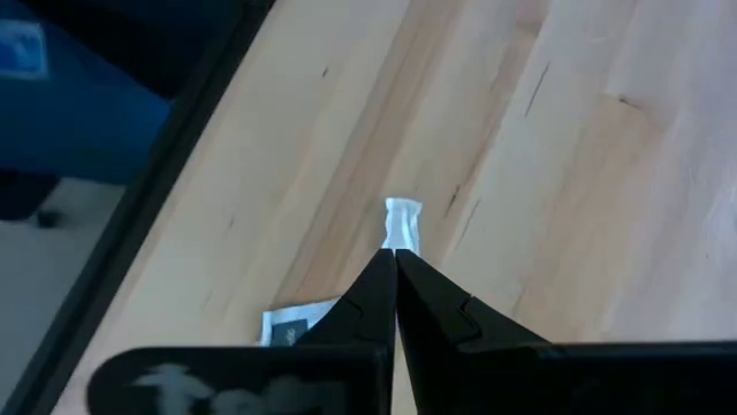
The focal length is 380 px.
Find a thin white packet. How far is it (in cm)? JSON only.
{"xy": [403, 208], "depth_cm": 19.4}
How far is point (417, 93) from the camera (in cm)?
20.2
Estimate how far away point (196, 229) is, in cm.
18.8
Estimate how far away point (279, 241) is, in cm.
18.9
